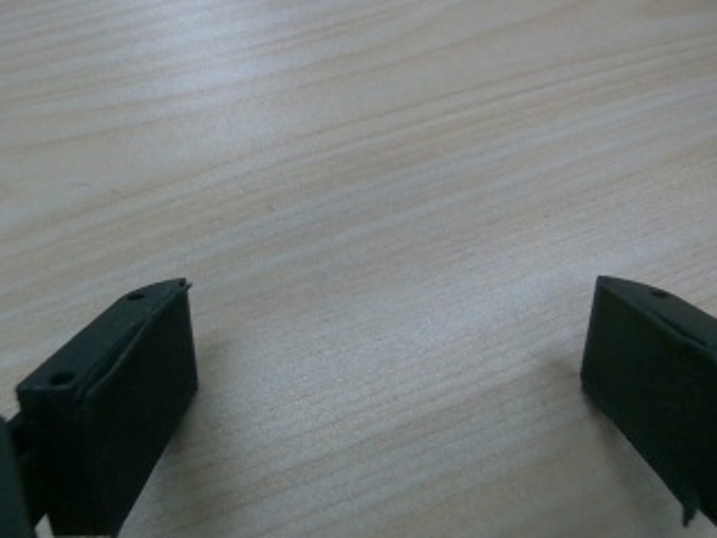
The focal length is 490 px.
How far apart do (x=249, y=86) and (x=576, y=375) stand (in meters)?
0.118

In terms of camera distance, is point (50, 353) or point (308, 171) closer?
point (50, 353)

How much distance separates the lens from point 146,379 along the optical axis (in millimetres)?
71

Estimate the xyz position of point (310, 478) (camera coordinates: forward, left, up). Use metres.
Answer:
(0.094, 0.009, -0.041)

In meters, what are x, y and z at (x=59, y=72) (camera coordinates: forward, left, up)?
(0.147, 0.092, 0.060)

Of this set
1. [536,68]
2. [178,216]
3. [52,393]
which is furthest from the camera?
[536,68]

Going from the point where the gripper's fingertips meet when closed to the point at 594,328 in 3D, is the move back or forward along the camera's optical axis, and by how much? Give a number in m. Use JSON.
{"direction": "back", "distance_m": 0.027}

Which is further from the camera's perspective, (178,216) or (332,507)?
(178,216)

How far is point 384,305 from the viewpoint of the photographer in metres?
0.111

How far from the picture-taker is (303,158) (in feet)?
0.434

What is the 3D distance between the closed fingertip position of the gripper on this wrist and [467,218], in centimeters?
3.0

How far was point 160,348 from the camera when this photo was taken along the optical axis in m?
0.074

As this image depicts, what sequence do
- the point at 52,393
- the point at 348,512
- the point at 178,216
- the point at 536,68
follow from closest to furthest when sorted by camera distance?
the point at 52,393, the point at 348,512, the point at 178,216, the point at 536,68

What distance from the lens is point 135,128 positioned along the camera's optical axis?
13.6 centimetres

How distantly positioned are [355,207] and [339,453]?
0.059 metres

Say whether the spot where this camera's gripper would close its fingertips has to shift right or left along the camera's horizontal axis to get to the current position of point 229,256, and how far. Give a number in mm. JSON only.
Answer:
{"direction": "left", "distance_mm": 39}

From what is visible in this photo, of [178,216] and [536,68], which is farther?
[536,68]

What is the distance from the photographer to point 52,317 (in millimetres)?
108

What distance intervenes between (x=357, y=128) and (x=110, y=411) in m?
0.100

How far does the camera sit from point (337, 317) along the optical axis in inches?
4.33

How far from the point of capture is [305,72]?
147 mm

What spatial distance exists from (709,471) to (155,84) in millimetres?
158

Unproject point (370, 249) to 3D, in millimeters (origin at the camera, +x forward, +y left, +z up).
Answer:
(118, -3, 5)

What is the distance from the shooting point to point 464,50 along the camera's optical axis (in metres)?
0.153

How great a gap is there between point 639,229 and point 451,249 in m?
0.049

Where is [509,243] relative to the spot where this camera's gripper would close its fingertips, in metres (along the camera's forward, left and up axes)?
(0.006, -0.029, 0.014)
